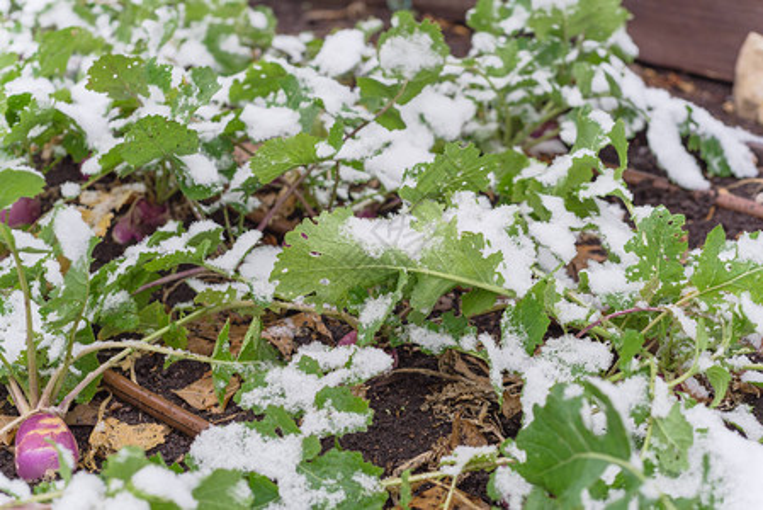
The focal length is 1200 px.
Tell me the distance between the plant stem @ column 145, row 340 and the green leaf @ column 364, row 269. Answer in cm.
19.0 cm
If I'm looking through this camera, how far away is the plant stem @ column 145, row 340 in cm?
96.6 cm
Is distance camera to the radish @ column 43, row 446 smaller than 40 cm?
No
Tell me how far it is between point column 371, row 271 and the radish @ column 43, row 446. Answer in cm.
27.9 cm
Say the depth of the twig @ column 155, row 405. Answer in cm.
96.6 cm
